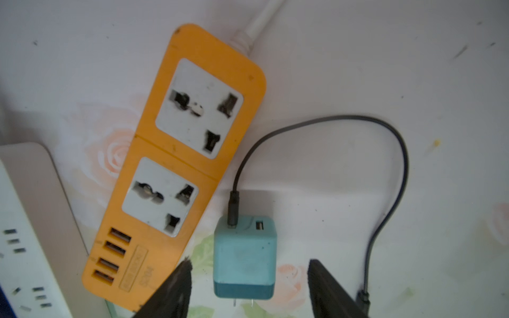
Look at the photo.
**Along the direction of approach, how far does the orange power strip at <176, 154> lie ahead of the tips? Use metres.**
Something like 0.025 metres.

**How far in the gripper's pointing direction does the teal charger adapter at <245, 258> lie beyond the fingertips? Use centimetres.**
Looks like 1.2 centimetres.

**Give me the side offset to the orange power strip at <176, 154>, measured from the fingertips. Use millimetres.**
From here, 40 millimetres left.

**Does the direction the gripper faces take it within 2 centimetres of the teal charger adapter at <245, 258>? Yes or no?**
yes

